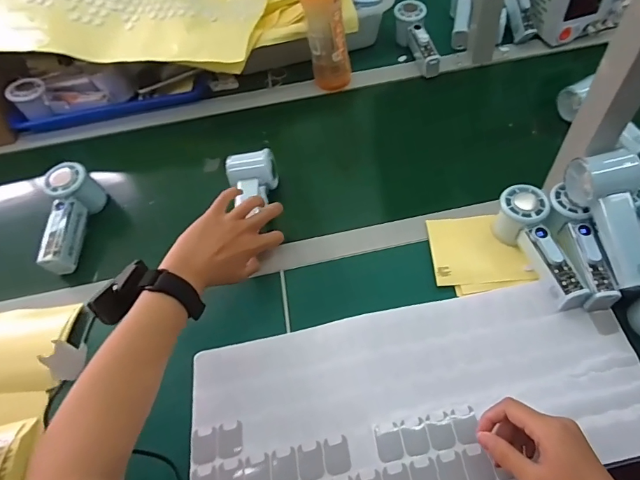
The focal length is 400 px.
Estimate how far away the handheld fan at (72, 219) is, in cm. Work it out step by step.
Endpoints: (77, 162), (68, 275)
Real size ≈ 15.7 cm
Size in pixels = √((77 - 68)² + (275 - 162)²) = 113 px
Depth = focal length × real size / size in pixels = 400 × 15.7 / 113 = 55.6 cm
